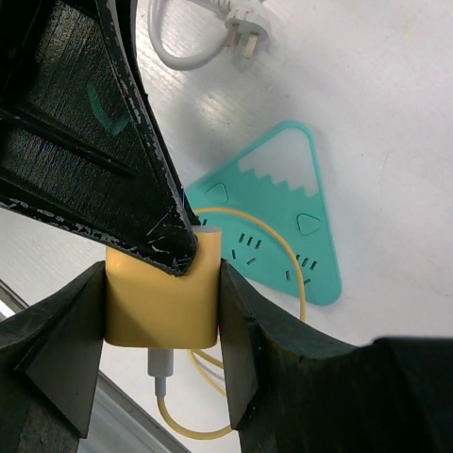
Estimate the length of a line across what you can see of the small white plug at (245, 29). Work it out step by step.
True size ≈ 3.1 cm
Edge pixels: (227, 29), (269, 29)
Size in the image = 269 - 227 = 42 px
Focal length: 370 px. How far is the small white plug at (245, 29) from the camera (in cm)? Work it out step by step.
Distance = focal length · true size / size in the image = 370 · 3.1 / 42 = 27.3 cm
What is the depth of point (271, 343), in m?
0.071
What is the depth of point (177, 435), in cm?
33.4
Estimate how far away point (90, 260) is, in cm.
32.7
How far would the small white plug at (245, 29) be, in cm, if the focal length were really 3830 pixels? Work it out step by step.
Distance = focal length · true size / size in the image = 3830 · 3.1 / 42 = 282.7 cm
